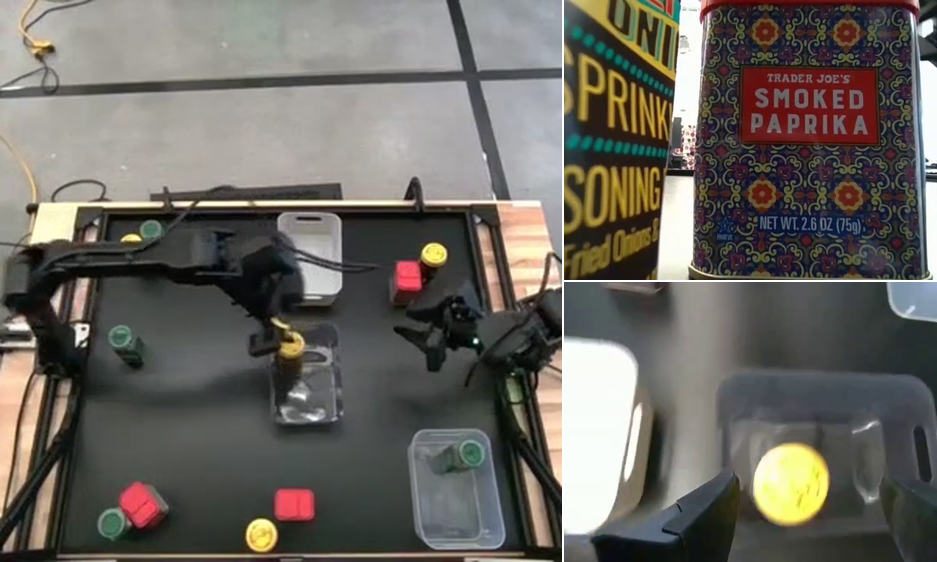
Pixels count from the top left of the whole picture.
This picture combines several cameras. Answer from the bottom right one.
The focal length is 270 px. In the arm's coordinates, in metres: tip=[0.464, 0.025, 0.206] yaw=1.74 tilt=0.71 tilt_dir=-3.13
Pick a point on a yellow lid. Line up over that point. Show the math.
Yellow lid: pixel (792, 483)
Spot straight below the gripper: (785, 502)
Offset right in the image: about 0.004 m
Offset up in the image: about 0.011 m
Image right, in the arm's axes = (cos(yaw), sin(yaw)) = (cos(1.74), sin(1.74)) = (-0.168, 0.986)
Image up, in the arm's axes = (-sin(yaw), cos(yaw)) = (-0.986, -0.168)
Move = offset right * image right + offset up * image up = 0.004 * (-0.168, 0.986) + 0.011 * (-0.986, -0.168) = (-0.012, 0.002) m
New position = tip + move = (0.464, 0.025) + (-0.012, 0.002) = (0.452, 0.027) m
Distance to move = sqrt((-0.012)^2 + 0.002^2) = 0.012 m
Lined up before the move (within 0.02 m)? 0.012 < 0.02, so yes
